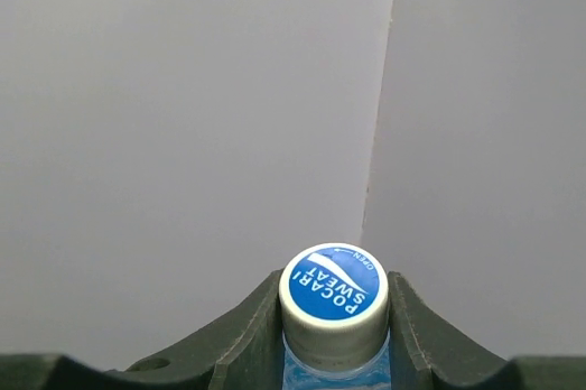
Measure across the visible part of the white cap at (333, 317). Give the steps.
Physical size ~ 3.6 cm
Edge pixels: (333, 243), (333, 370)
Size in the image = 370 - 243 = 127 px
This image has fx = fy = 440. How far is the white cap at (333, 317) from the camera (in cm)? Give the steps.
Distance = focal length * physical size / size in the image = 440 * 3.6 / 127 = 12.5 cm
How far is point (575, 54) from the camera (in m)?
0.448
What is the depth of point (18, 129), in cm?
33.9
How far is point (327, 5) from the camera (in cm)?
50.5
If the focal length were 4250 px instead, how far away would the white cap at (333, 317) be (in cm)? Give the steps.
Distance = focal length * physical size / size in the image = 4250 * 3.6 / 127 = 120.5 cm
